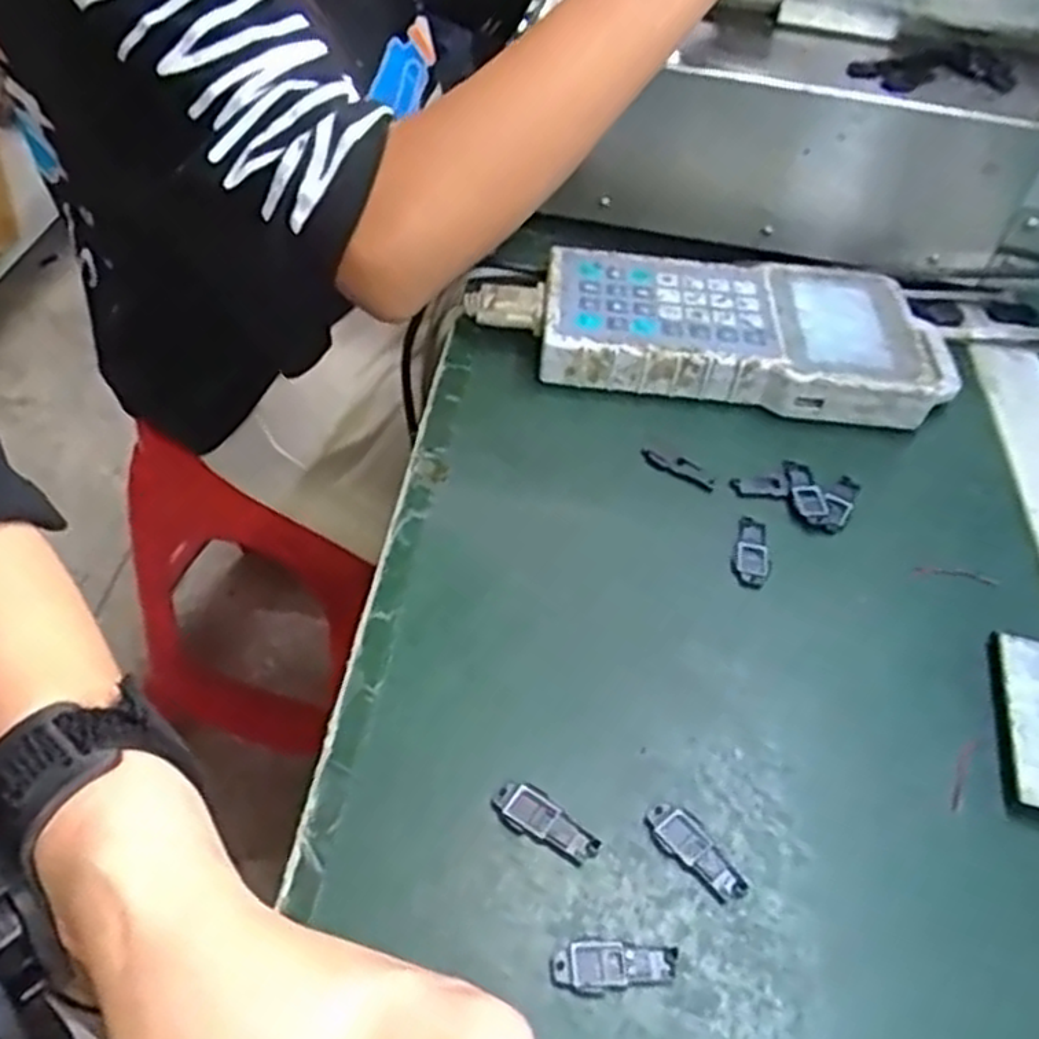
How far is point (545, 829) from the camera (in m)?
0.329
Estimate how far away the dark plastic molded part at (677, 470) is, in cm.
46.0
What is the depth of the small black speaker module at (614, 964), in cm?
30.0
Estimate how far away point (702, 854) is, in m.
0.327
